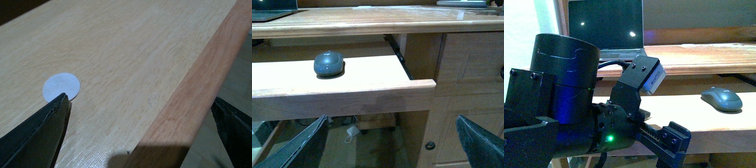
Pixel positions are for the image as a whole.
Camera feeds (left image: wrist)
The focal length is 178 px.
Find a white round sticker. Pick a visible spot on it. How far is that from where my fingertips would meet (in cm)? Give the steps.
Where the fingertips would meet: at (138, 101), depth ≈ 10.2 cm
White round sticker: at (61, 87), depth ≈ 11.7 cm
Ahead = object depth - fingertip depth = 11.7 - 10.2 = 1.5 cm
Right of the fingertips ≈ -4.9 cm
Down from the fingertips ≈ -0.6 cm
Straight-line distance = √(ahead² + right² + down²) = √(1.5² + (-4.9)² + (-0.6)²) = 5.2 cm
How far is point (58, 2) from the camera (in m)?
0.185
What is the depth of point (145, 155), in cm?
8.9
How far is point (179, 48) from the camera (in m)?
0.141
